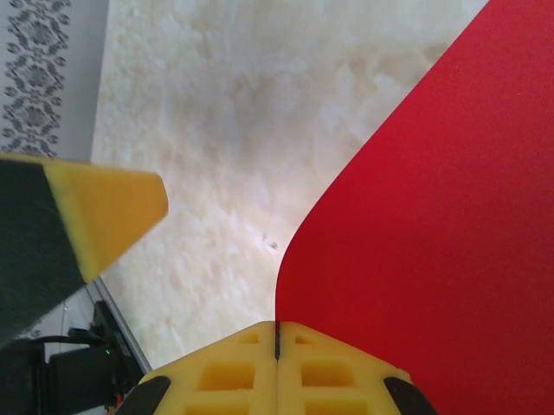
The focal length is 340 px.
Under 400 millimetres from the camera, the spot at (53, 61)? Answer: no
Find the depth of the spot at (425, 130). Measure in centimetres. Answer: 13.2 centimetres
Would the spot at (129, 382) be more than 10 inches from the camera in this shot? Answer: yes
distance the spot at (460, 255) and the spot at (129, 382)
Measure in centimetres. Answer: 35.0 centimetres
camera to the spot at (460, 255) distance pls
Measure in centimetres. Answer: 12.1 centimetres
